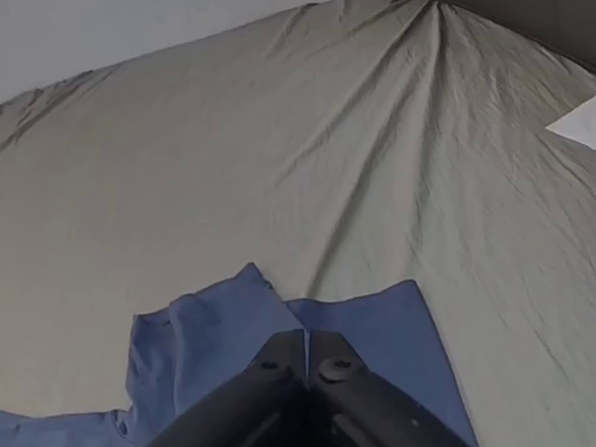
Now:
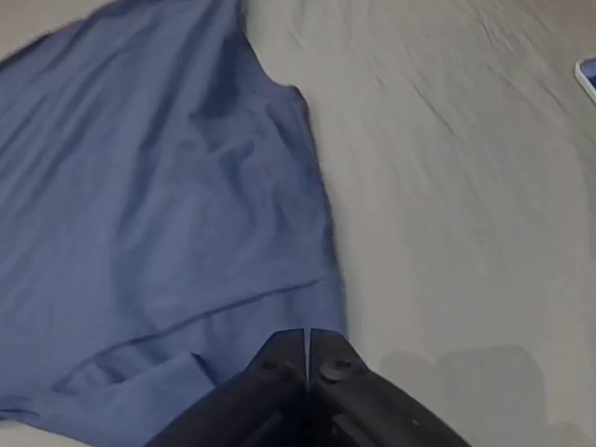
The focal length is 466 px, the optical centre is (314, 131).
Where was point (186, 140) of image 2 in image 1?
hidden
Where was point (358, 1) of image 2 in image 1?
[472, 219]
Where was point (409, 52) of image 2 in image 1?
[525, 286]
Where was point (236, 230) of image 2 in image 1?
out of view
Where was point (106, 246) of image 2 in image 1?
out of view
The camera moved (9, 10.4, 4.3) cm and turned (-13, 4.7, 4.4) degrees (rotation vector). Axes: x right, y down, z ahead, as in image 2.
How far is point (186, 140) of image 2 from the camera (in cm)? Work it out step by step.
Same point in image 1: hidden, so can't triangulate
Estimated depth ≈ 37.1 cm
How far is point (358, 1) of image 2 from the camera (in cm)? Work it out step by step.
Same point in image 1: (472, 219)
Lens distortion: too large to triangulate
Estimated depth ≈ 46.5 cm
